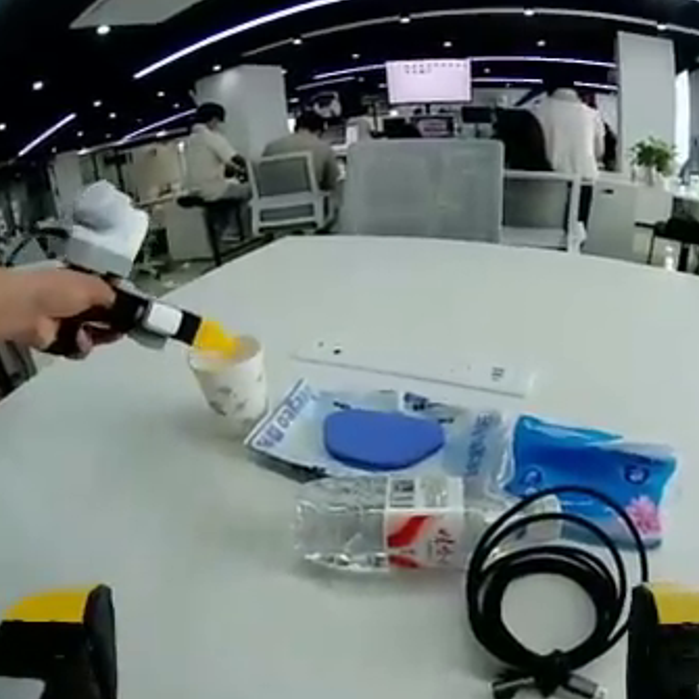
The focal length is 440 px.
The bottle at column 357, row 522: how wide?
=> 6.1 cm.
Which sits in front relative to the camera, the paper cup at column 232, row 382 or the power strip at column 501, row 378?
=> The paper cup.
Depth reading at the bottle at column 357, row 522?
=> 27.3 cm.
